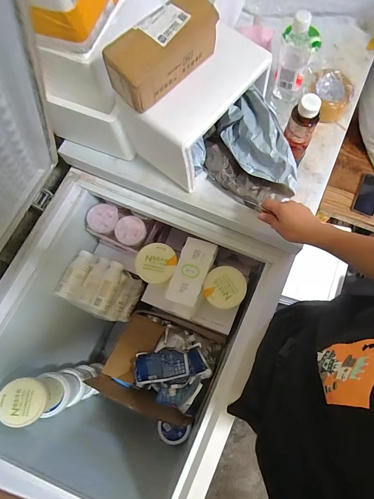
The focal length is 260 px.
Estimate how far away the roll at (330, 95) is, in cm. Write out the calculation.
Opposite edges: (331, 69), (331, 123)
Actual size ≈ 13.9 cm
Apparent size = 123 − 69 = 54 px
Distance from the camera = focal length × actual size / apparent size = 260 × 13.9 / 54 = 66.9 cm
